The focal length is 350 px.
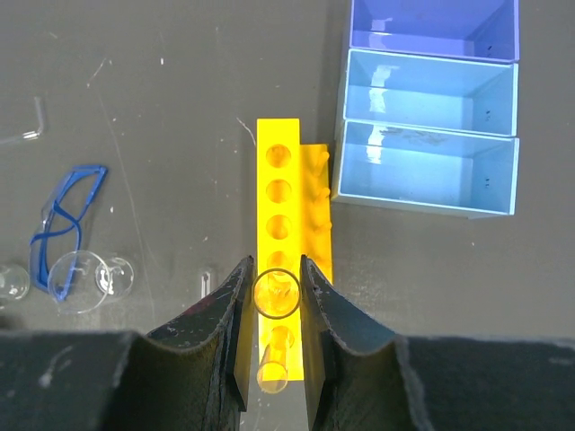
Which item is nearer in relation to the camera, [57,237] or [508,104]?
[508,104]

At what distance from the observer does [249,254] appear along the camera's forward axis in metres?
0.396

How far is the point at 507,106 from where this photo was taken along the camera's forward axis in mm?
347

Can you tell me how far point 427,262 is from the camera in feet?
1.305

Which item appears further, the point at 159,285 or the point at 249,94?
the point at 249,94

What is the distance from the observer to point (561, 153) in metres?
0.413

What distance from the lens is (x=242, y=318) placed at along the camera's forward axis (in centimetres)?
8.4

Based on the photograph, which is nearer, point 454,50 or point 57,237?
point 57,237

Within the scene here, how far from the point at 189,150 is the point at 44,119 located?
0.176m

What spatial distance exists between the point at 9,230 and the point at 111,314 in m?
0.153

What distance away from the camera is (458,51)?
42.2cm

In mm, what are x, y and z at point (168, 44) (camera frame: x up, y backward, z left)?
(211, -423, 144)

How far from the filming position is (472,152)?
1.259 feet

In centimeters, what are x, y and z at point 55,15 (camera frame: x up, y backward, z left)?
(24.8, -42.5, 28.4)

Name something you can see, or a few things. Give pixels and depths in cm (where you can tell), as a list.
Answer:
- yellow holed tube rack (279, 193)
- bent rod (40, 119): 41.0 cm
- blue divided tray (431, 117): 41.2 cm

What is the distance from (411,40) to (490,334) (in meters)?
0.356

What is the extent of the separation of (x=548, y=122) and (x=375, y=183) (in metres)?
0.227

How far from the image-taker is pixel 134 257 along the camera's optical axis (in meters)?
0.394
